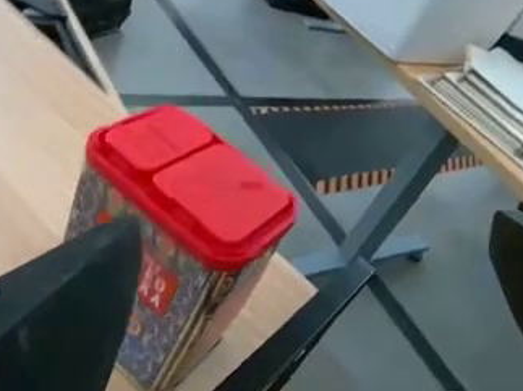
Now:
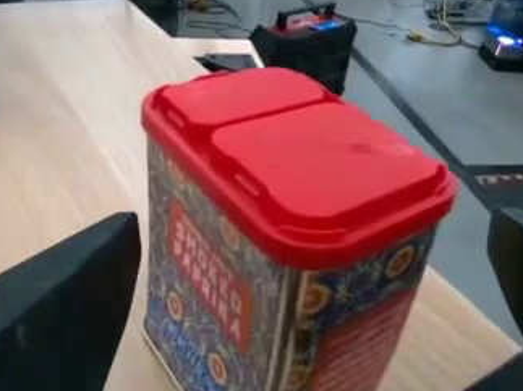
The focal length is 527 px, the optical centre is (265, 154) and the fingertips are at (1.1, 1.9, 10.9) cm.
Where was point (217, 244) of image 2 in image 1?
[150, 249]
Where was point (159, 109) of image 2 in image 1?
[103, 152]
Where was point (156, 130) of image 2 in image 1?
[103, 168]
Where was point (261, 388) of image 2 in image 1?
[176, 336]
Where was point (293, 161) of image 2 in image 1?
[209, 201]
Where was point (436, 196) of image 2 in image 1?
[290, 217]
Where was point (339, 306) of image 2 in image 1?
[235, 286]
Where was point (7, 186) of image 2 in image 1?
out of view
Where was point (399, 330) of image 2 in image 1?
[251, 290]
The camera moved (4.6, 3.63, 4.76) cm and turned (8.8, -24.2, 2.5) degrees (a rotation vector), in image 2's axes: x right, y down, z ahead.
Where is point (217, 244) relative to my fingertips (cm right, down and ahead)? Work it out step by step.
Match in image 1: (150, 249)
Lens distortion: small
With the camera's turn undone = (150, 249) rotated by (-8.8, 24.2, -2.5) degrees = (383, 337)
Disparity in x = 383 - 217 = 166 px
Pixels from centre = 383 - 265 = 118 px
Depth = (focal length · move right - pixels from centre · move ahead) / disparity = (527 · 4.6 - 118 · 4.76) / 166 = (2424.2 - 561.68) / 166 = 1862.52 / 166 = 11.2 cm
Right of the camera = (x - centre x) · depth / focal length = (217 - 265) · 11.2 / 527 = -1.0 cm
Down from the camera = (y - centre y) · depth / focal length = (244 - 154) · 11.2 / 527 = 1.9 cm
Offset = (right, down, depth) - fingertips = (-1.0, 1.9, 11.2) - (1.1, 1.9, 10.9) = (-2.1, 0.0, 0.3) cm
Would closing now pinch that exact spot? maybe
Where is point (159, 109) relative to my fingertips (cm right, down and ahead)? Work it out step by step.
Match in image 1: (103, 152)
Lens distortion: small
With the camera's turn undone = (103, 152) rotated by (-8.8, 24.2, -2.5) degrees = (332, 235)
Disparity in x = 332 - 159 = 173 px
Pixels from centre = 332 - 265 = 67 px
Depth = (focal length · move right - pixels from centre · move ahead) / disparity = (527 · 4.6 - 67 · 4.76) / 173 = (2424.2 - 318.92) / 173 = 2105.28 / 173 = 12.2 cm
Right of the camera = (x - centre x) · depth / focal length = (159 - 265) · 12.2 / 527 = -2.5 cm
Down from the camera = (y - centre y) · depth / focal length = (109 - 154) · 12.2 / 527 = -1.0 cm
Offset = (right, down, depth) - fingertips = (-2.5, -1.0, 12.2) - (1.1, 1.9, 10.9) = (-3.6, -2.9, 1.3) cm
Would closing now pinch that exact spot? no
